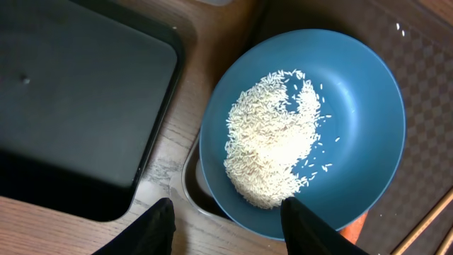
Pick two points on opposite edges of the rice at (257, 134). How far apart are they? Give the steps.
Physical span ≈ 9.8 cm
Opposite edges: (228, 127), (311, 149)
Span in pixels = √((311 - 228)² + (149 - 127)²) = 86 px
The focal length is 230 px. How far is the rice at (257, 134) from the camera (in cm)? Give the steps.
Depth = focal length · physical span / span in pixels = 230 · 9.8 / 86 = 26.2 cm
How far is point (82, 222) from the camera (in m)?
0.248
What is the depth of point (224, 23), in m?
0.230
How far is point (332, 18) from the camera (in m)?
0.242
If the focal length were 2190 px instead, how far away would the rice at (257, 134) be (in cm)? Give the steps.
Depth = focal length · physical span / span in pixels = 2190 · 9.8 / 86 = 249.6 cm
